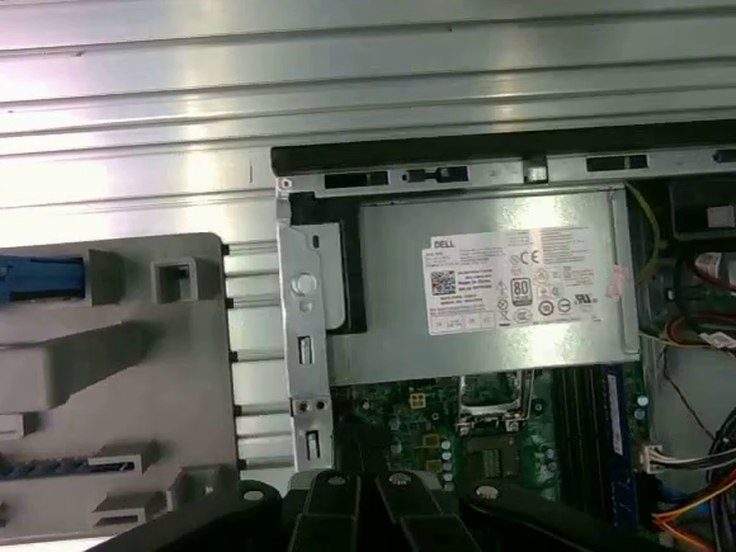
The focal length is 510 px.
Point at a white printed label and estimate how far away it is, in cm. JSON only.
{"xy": [512, 278], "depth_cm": 22.0}
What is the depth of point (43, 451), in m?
0.36
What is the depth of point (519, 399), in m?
0.35
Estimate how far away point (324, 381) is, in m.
0.20
